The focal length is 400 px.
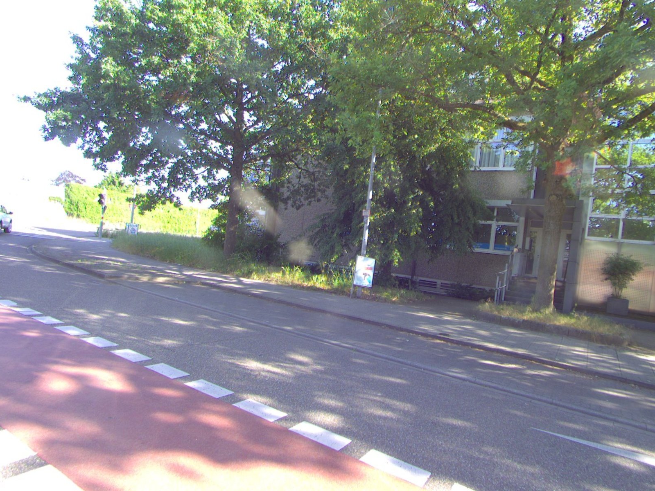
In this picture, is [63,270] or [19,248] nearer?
[63,270]

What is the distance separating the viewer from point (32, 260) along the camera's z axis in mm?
13786

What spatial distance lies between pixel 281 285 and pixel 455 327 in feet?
19.9

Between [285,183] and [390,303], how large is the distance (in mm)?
12035

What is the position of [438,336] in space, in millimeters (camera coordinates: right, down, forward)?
(2264, 1767, 8048)

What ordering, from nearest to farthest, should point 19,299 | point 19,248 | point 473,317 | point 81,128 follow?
point 19,299 → point 473,317 → point 81,128 → point 19,248

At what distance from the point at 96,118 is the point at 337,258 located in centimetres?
872

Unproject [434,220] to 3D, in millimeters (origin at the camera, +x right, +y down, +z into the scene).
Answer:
(4104, -928, 15244)

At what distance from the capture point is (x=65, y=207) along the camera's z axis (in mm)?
61811

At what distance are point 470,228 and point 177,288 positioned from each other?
10.0m

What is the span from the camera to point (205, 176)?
63.0 ft

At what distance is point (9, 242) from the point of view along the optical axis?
1965 centimetres

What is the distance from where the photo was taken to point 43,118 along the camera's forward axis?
11.9 m

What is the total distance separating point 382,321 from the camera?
29.4ft

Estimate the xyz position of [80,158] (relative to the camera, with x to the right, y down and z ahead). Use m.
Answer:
(-10.12, -3.44, 17.23)

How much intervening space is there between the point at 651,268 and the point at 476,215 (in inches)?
267

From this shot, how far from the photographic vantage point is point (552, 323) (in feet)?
31.2

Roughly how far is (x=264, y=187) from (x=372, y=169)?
36.0 ft

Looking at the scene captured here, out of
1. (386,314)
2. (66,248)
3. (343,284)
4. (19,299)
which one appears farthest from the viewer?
(66,248)

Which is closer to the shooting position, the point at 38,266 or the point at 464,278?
the point at 38,266

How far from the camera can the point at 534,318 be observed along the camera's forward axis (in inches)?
384

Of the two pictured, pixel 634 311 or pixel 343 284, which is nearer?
pixel 343 284

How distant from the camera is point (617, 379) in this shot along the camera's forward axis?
6328 millimetres
